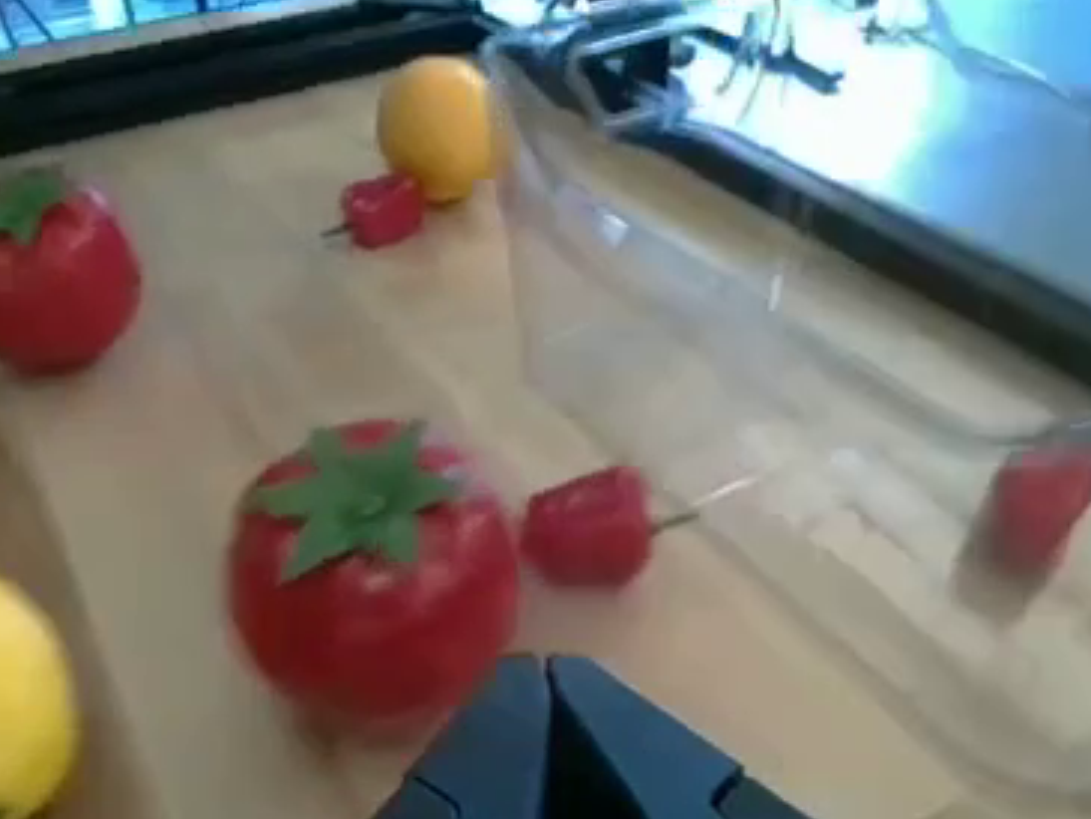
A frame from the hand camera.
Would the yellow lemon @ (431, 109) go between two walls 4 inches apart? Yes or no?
Yes
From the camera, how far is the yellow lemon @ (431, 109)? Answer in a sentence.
The camera is 16.7 inches from the yellow lemon @ (431, 109).
